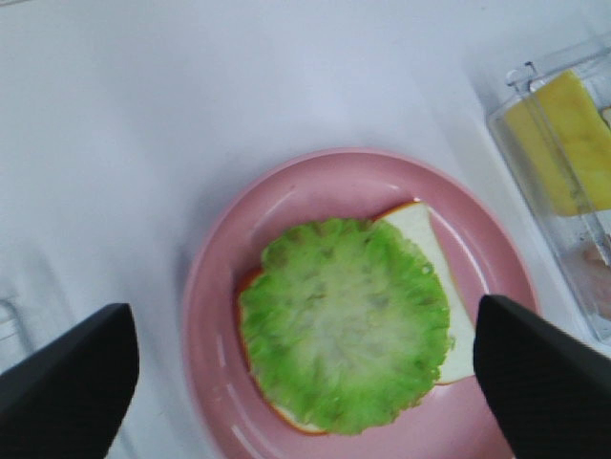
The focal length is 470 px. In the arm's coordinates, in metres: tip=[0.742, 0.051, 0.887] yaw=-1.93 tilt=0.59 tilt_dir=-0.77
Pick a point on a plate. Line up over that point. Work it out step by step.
Plate: at (340, 182)
Where the gripper would land: (231, 309)
Gap right in the picture ≈ 0.063 m
Gap up in the picture ≈ 0.075 m
Picture right, in the arm's axes = (cos(yaw), sin(yaw)) = (cos(-1.93), sin(-1.93)) = (-0.352, -0.936)
Picture up, in the arm's axes = (-sin(yaw), cos(yaw)) = (0.936, -0.352)
Move = gap right * picture right + gap up * picture up = 0.063 * (-0.352, -0.936) + 0.075 * (0.936, -0.352) = (0.048, -0.085) m
New position = tip + move = (0.742, 0.051) + (0.048, -0.085) = (0.790, -0.034) m
Length of the move = sqrt(0.048^2 + (-0.085)^2) = 0.098 m
Already lined up (within 0.02 m)? 0.098 >= 0.02, so no
